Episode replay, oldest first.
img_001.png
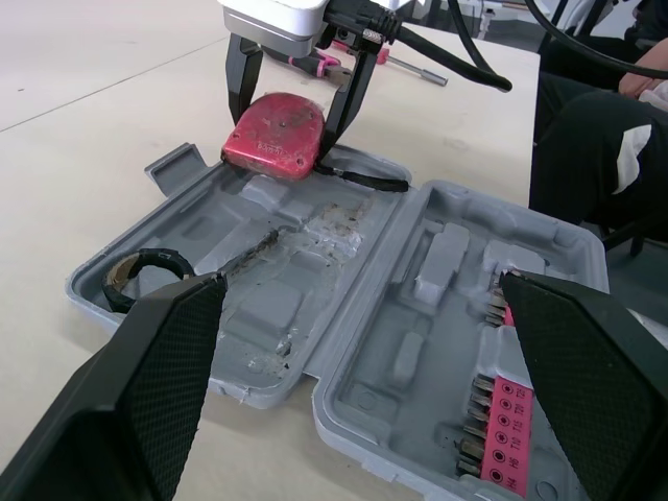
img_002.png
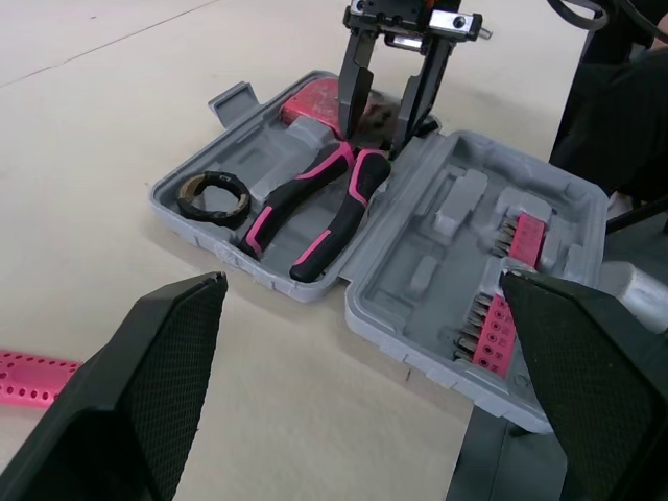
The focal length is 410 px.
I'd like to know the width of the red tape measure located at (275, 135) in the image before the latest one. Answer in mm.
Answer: 55
